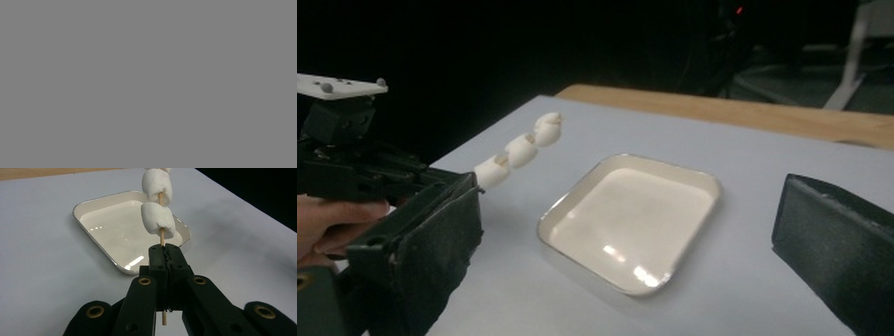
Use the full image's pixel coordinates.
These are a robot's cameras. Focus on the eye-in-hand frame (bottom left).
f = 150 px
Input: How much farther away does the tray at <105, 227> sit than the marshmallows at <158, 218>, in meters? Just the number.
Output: 0.154
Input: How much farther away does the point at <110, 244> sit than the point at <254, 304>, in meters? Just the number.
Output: 0.162
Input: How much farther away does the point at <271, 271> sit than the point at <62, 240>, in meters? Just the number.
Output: 0.072
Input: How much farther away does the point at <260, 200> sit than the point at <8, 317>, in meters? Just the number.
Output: 0.496
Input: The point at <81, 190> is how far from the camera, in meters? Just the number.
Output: 0.290
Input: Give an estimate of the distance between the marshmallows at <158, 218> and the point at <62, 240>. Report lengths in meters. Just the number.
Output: 0.173
